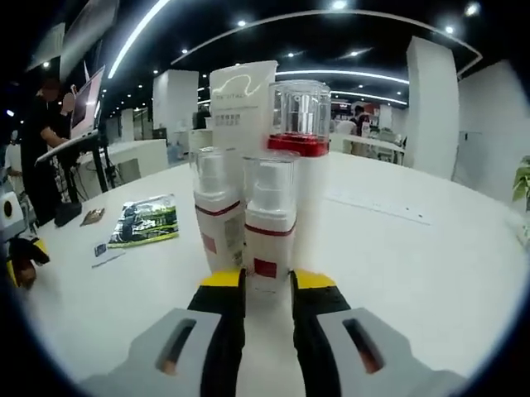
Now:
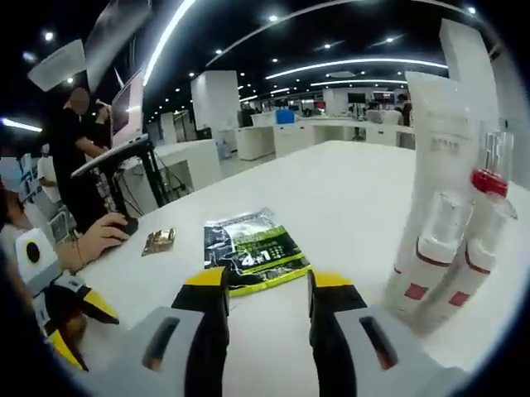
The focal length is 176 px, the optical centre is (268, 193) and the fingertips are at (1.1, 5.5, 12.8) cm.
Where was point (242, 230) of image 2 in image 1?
[146, 208]
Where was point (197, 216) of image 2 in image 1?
[124, 200]
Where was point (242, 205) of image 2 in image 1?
[157, 192]
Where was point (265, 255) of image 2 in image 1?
[152, 223]
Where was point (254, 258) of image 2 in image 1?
[145, 225]
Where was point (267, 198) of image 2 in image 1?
[177, 187]
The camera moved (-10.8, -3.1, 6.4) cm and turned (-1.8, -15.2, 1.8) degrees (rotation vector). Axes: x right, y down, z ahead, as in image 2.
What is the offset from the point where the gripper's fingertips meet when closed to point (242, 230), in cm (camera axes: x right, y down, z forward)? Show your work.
Same point in image 1: (146, 208)
Lens distortion: too large to triangulate
Estimated depth ≈ 25.5 cm
Right of the camera ≈ -3.9 cm
Down from the camera ≈ 5.5 cm
Offset = (right, down, depth) - fingertips = (-3.9, 5.5, 25.5) - (1.1, 5.5, 12.8) = (-5.0, 0.0, 12.7) cm
Is that point where the fingertips would close? no
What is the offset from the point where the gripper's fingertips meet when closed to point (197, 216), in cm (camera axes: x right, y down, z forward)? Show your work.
Same point in image 1: (124, 200)
Lens distortion: too large to triangulate
Estimated depth ≈ 31.3 cm
Right of the camera ≈ -13.5 cm
Down from the camera ≈ 4.3 cm
Offset = (right, down, depth) - fingertips = (-13.5, 4.3, 31.3) - (1.1, 5.5, 12.8) = (-14.6, -1.2, 18.5) cm
Is that point where the fingertips would close? no
